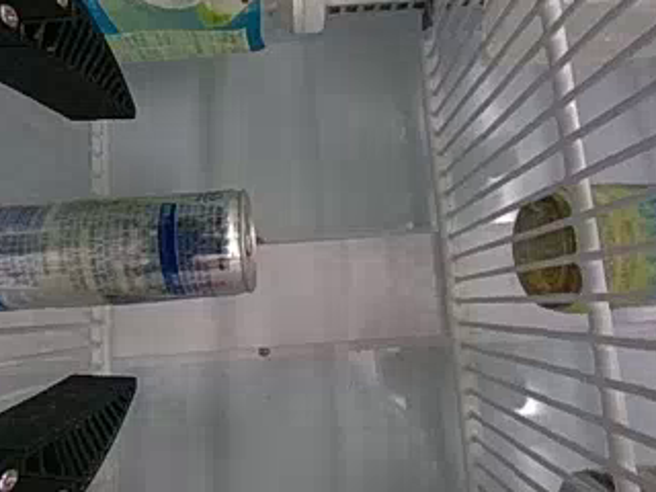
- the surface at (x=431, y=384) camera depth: 364 mm
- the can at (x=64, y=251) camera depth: 192 mm
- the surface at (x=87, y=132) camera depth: 366 mm
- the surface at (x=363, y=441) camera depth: 357 mm
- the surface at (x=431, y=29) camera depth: 366 mm
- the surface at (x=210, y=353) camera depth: 352 mm
